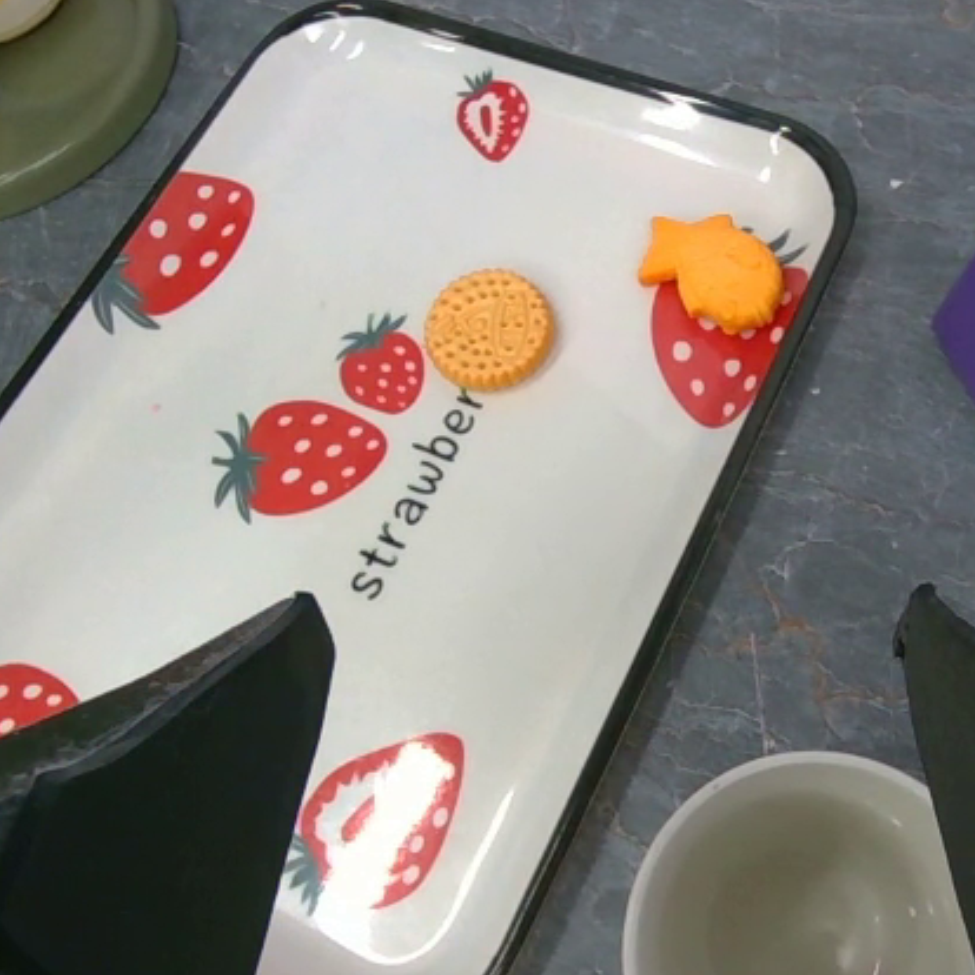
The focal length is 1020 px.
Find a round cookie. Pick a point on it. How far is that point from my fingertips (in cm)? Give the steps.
Where the fingertips would meet: pixel (613, 617), depth ≈ 15.0 cm
Round cookie: pixel (486, 328), depth ≈ 37.4 cm
Ahead = object depth − fingertip depth = 37.4 − 15.0 = 22.4 cm
Right of the fingertips ≈ -4.9 cm
Down from the fingertips ≈ -8.1 cm
Straight-line distance = √(ahead² + right² + down²) = √(22.4² + (-4.9)² + (-8.1)²) = 24.3 cm
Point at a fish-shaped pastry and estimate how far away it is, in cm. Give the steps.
Position in the image: (714, 274)
Edge pixels: (685, 310), (742, 229)
Size in pixels = √((742 − 685)² + (310 − 229)²) = 99 px
Physical size ≈ 3.6 cm
Depth = focal length × physical size ÷ size in pixels = 1020 × 3.6 ÷ 99 = 37.1 cm
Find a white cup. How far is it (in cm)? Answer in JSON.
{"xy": [808, 924], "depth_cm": 30.0}
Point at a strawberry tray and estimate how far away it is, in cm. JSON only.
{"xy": [173, 312], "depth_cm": 40.1}
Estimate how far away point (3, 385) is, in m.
0.400
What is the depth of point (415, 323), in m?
0.389
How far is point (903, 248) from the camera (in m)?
0.385
